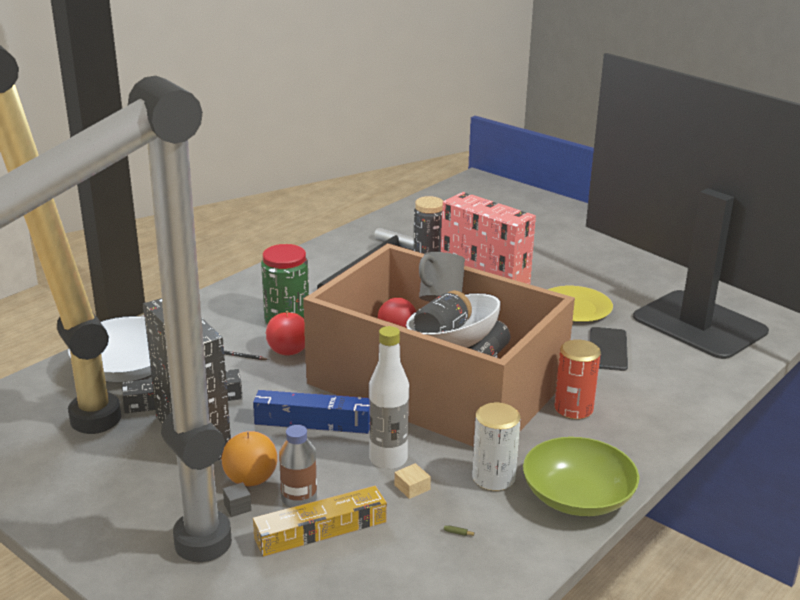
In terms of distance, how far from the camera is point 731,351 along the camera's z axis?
194.5 centimetres

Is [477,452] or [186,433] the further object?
[477,452]

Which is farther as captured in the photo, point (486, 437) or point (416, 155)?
point (416, 155)

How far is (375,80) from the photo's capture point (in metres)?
4.79

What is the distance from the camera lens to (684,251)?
2018mm

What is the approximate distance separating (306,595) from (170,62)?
326.7 centimetres

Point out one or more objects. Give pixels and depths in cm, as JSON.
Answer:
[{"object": "box", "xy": [489, 236], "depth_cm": 201.7}, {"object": "block", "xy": [412, 481], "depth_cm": 157.3}]

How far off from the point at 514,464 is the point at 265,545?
0.39 m

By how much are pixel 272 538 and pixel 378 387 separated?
0.902ft

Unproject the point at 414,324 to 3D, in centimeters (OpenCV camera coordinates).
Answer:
(2.4, 4.1, 173.6)

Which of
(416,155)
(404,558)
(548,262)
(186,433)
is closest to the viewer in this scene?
(186,433)

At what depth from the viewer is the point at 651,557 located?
267.3 centimetres

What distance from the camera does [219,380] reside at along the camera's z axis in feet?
5.22

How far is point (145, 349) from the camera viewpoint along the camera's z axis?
1.93m

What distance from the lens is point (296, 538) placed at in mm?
1471

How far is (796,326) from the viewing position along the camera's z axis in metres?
2.05

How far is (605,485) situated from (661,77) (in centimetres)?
78.6

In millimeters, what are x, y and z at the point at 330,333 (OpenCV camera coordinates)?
(-117, 56, 1767)
